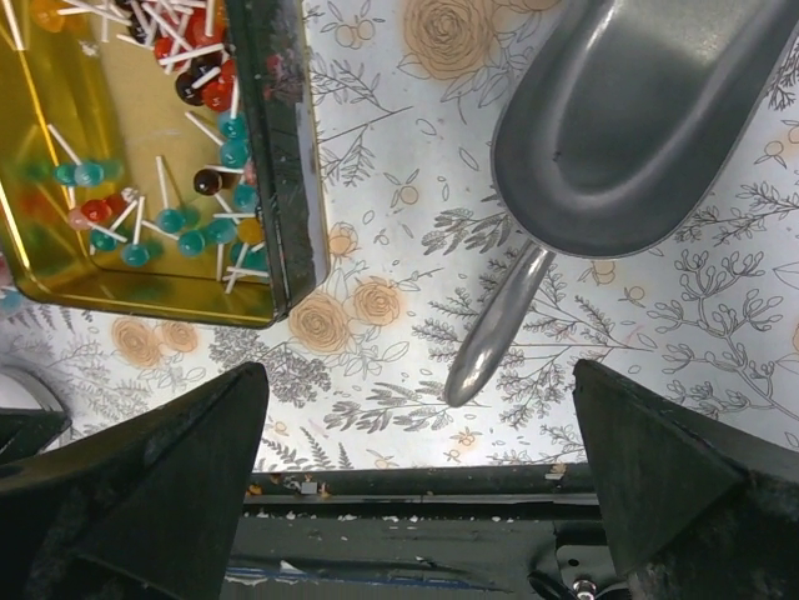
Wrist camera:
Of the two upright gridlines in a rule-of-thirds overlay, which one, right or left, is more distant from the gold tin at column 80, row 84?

right

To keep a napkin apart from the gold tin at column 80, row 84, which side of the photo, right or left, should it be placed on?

right

